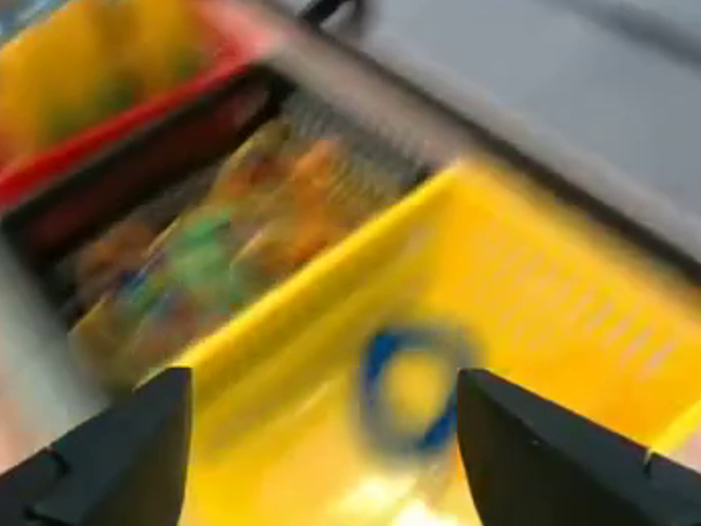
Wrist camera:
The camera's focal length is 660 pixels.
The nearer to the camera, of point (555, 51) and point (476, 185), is point (476, 185).
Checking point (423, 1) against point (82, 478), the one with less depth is point (82, 478).
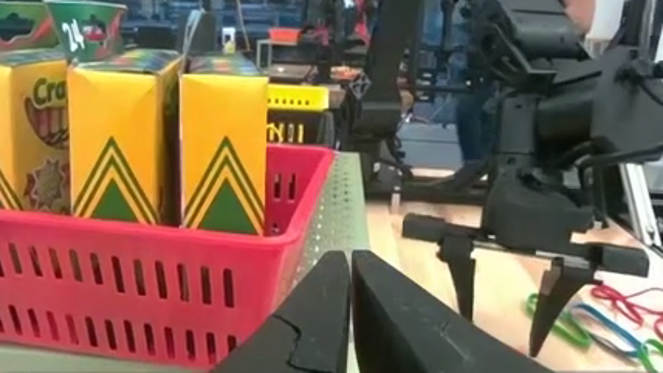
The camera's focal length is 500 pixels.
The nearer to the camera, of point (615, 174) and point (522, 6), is point (522, 6).
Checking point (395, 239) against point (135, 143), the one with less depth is point (135, 143).
